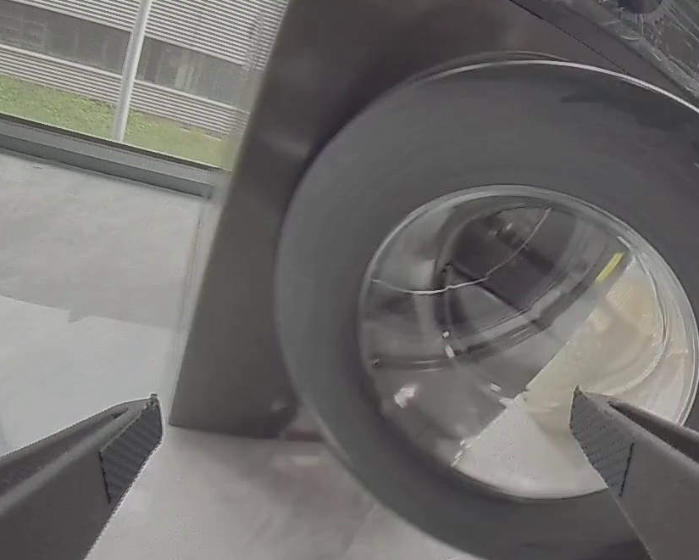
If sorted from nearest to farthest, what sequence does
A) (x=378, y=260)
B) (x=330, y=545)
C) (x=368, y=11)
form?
(x=368, y=11) < (x=378, y=260) < (x=330, y=545)

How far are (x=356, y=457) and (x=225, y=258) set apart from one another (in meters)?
0.260

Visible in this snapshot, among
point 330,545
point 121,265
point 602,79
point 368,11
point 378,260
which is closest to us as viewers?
point 602,79

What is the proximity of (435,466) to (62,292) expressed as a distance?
712mm

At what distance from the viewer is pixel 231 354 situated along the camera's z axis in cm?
56.1

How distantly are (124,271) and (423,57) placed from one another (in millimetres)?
766

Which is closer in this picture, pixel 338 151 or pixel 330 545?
pixel 338 151

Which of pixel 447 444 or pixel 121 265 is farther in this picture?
pixel 121 265

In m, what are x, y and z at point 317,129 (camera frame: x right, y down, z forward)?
(-0.029, -0.132, 0.372)

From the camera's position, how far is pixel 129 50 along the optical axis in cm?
91.7

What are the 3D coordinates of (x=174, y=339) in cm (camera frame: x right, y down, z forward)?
(-32.3, 11.9, 80.1)

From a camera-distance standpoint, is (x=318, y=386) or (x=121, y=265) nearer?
(x=318, y=386)

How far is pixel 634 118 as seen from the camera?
22.9 cm

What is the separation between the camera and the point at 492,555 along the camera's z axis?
421mm

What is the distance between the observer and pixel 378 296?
1.427 feet

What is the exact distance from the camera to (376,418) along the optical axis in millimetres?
474

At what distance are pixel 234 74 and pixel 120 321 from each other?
0.658 meters

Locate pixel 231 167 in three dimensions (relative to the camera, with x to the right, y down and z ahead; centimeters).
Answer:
(-11.0, -10.1, 39.0)

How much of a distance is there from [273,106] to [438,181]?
6.02 inches

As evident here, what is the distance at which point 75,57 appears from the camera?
0.895 meters

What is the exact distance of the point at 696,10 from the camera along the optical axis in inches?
13.45

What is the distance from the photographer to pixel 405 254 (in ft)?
1.365

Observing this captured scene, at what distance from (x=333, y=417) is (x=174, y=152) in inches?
36.99
